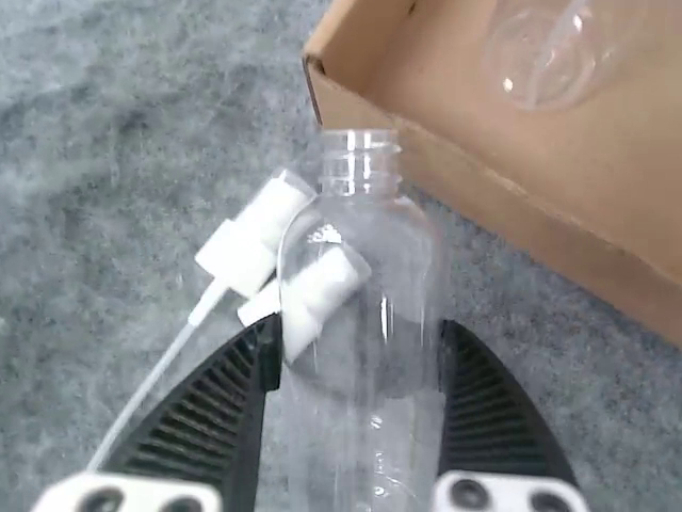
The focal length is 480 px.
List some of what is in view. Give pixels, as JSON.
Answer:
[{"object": "uncapped clear plastic bottle", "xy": [362, 277]}, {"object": "brown cardboard box", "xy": [512, 213]}]

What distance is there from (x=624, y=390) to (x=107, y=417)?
17.4 cm

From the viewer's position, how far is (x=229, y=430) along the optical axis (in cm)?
9.3

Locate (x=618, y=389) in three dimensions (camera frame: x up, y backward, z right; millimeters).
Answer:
(-44, -159, 88)

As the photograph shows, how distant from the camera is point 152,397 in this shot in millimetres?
167

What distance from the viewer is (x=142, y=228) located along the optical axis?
0.568 feet

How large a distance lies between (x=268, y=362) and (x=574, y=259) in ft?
0.317

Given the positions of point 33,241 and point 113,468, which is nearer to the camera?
point 113,468

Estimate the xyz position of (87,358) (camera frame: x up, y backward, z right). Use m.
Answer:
(-0.036, -0.168, -0.092)

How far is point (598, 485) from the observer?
0.511ft

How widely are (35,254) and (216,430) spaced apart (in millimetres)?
124

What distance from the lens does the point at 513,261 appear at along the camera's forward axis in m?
0.167

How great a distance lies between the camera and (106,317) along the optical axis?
170mm

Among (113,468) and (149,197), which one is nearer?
(113,468)

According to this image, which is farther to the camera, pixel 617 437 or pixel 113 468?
pixel 617 437

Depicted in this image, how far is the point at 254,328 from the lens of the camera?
12.3 centimetres

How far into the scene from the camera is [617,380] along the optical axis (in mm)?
159

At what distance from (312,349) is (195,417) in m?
0.041
